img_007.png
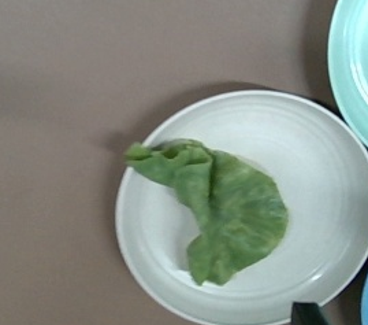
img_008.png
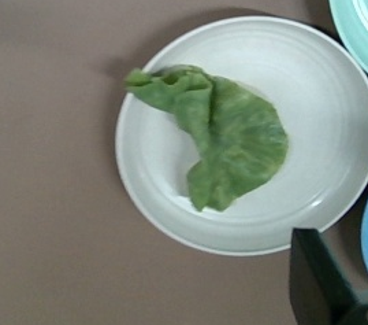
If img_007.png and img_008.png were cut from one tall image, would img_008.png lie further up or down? Down
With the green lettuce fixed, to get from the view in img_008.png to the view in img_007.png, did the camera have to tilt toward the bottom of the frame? No
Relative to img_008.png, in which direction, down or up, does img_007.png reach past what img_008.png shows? Up
